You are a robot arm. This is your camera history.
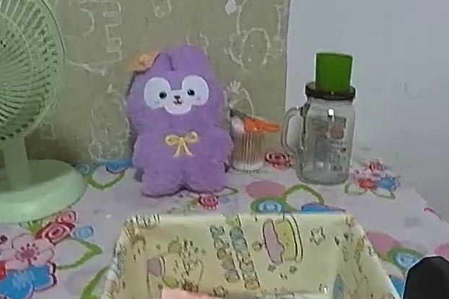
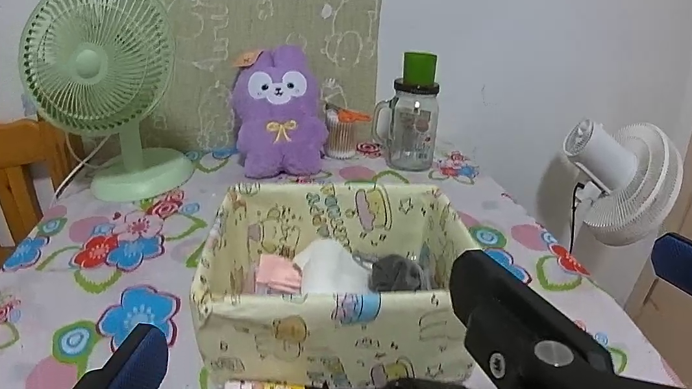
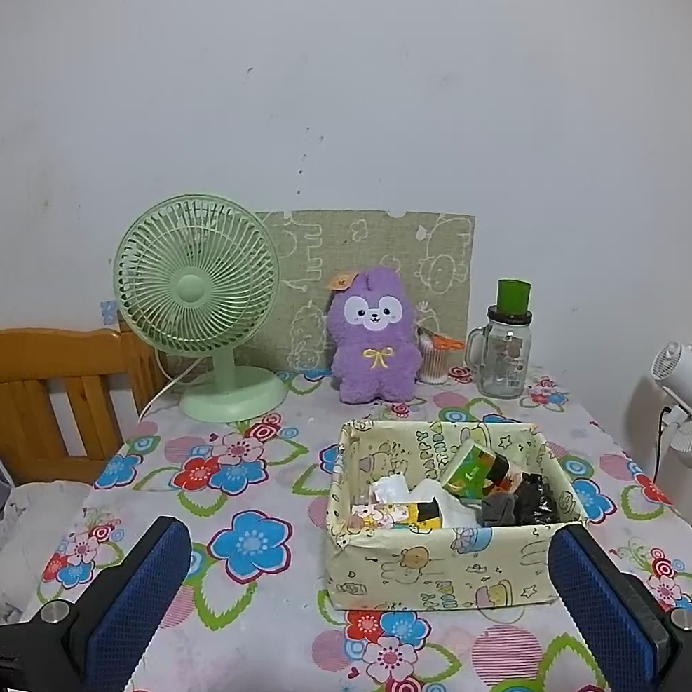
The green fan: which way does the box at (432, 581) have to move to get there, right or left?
left

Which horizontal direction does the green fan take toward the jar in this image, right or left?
right

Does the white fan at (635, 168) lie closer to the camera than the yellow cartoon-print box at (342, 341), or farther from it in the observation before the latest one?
farther

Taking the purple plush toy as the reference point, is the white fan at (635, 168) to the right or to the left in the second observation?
right

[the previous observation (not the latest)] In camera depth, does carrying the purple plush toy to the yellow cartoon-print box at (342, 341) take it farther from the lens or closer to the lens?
closer

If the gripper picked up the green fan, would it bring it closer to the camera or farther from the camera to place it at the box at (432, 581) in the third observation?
closer

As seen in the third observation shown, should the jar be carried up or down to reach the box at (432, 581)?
down

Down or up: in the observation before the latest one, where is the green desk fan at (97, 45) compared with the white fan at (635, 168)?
up

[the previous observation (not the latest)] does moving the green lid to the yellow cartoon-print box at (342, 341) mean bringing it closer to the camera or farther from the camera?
closer

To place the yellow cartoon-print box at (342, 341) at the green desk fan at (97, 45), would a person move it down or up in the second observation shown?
up

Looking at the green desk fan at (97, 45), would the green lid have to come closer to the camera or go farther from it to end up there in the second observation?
closer

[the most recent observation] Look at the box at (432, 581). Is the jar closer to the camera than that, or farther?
farther

